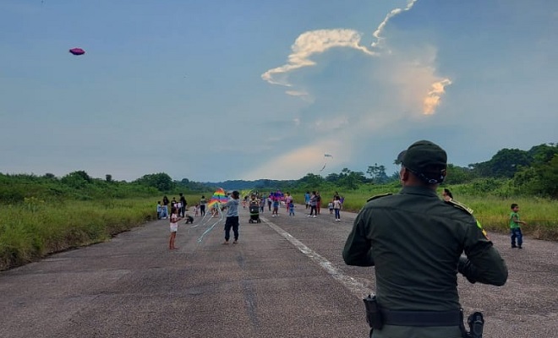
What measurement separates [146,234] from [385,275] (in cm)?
1905

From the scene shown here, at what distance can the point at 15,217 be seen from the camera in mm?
15055

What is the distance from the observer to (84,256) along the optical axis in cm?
1329

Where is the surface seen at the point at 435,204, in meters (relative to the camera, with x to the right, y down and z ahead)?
(0.89, 0.20, 2.62)

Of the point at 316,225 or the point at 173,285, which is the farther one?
the point at 316,225

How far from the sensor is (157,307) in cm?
679

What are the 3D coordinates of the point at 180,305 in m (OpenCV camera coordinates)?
(-1.46, 2.03, 6.85)

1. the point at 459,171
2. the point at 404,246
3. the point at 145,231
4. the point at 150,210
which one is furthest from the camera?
the point at 459,171

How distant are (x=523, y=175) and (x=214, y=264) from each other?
1351 inches

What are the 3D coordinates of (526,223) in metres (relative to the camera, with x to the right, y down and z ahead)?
(8.82, 1.95, 16.44)

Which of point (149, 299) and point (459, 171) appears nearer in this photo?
point (149, 299)

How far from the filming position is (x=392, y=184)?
73.1 meters

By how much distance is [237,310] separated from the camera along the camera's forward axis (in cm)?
645

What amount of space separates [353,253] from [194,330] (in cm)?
337

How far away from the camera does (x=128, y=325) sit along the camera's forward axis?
5.86 meters

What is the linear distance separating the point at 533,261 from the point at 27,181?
163 ft

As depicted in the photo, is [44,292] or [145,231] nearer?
[44,292]

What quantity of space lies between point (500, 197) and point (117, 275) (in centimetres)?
3135

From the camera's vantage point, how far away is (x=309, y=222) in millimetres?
24875

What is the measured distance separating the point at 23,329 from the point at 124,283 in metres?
2.83

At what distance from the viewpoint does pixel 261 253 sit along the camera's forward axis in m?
12.4

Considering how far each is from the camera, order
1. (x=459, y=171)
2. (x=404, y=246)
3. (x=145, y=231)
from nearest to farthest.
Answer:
(x=404, y=246), (x=145, y=231), (x=459, y=171)

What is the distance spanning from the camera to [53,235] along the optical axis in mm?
15047
